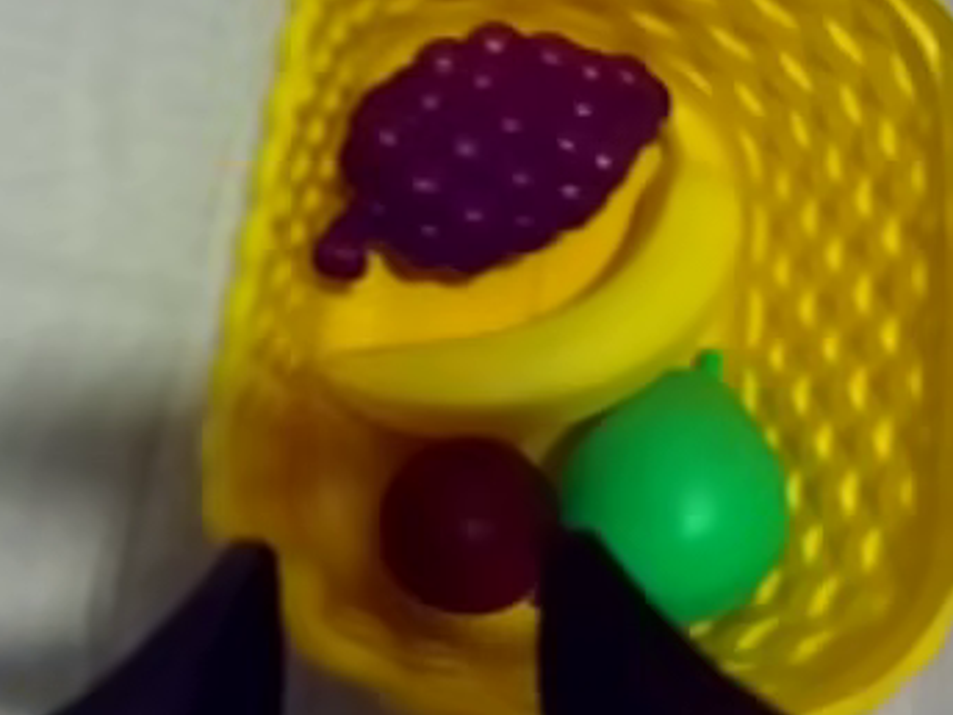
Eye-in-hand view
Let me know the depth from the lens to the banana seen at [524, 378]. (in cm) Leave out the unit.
28.8
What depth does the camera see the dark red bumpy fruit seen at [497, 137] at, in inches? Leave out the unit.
11.1
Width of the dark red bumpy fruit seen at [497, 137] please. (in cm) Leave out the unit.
7.4
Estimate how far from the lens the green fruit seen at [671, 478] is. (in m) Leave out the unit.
0.269
